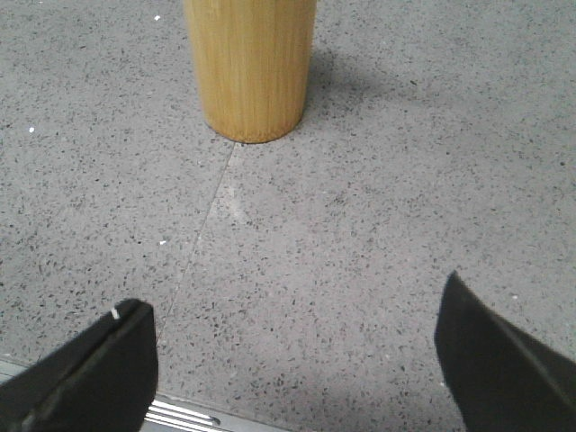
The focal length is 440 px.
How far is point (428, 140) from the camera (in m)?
0.335
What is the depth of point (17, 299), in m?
0.260
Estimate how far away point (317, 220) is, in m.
0.295
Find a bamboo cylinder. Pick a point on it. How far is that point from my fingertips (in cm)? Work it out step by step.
Where the fingertips would meet: at (296, 327), depth ≈ 11.7 cm
Bamboo cylinder: at (250, 44), depth ≈ 25.5 cm
Forward = object depth - fingertip depth = 25.5 - 11.7 = 13.8 cm
Right of the fingertips ≈ -2.3 cm
Down from the fingertips ≈ -12.4 cm
Total distance = √(forward² + right² + down²) = √(13.8² + (-2.3)² + (-12.4)²) = 18.7 cm
